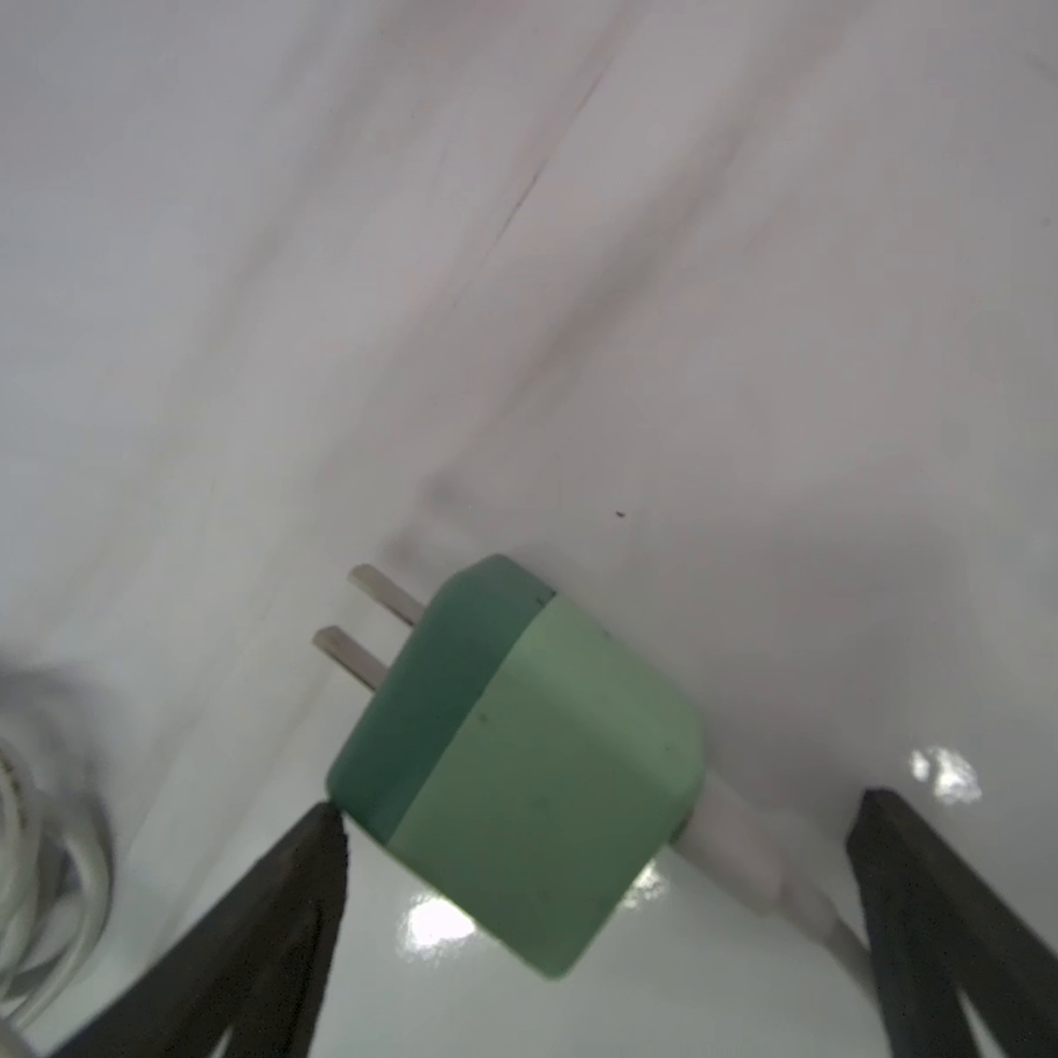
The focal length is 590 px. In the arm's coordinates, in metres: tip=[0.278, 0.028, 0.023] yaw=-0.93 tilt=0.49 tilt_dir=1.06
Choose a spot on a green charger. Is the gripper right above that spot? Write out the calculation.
Green charger: at (517, 761)
Where the gripper would land: (586, 845)
Offset right in the image ≈ -0.006 m
Offset up in the image ≈ 0.018 m
Image right, in the arm's axes = (cos(yaw), sin(yaw)) = (cos(-0.93), sin(-0.93)) = (0.598, -0.802)
Image up, in the arm's axes = (-sin(yaw), cos(yaw)) = (0.802, 0.598)
Move = offset right · image right + offset up · image up = -0.006 · (0.598, -0.802) + 0.018 · (0.802, 0.598) = (0.011, 0.016) m
New position = tip + move = (0.278, 0.028) + (0.011, 0.016) = (0.289, 0.044) m
Distance to move = √(0.011² + 0.016²) = 0.019 m
Lined up (within 0.02 m)? 0.019 < 0.02, so yes
